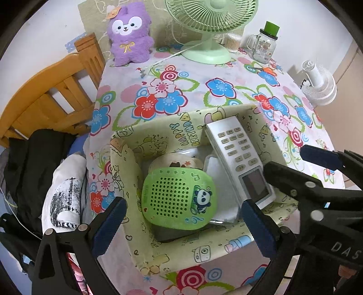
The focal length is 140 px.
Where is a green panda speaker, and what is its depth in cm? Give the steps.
Location: (179, 200)
Opposite edges: (179, 166), (179, 230)
Apparent size = 230 − 166 = 64 px
True size ≈ 7.4 cm
Depth = focal length × true size ÷ apparent size = 140 × 7.4 ÷ 64 = 16.2 cm
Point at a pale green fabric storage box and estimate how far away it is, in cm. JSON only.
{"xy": [127, 172], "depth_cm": 15.5}
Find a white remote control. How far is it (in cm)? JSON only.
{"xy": [240, 156], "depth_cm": 15.1}
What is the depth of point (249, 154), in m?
0.153
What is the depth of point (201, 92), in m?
0.298
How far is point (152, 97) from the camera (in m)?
0.291
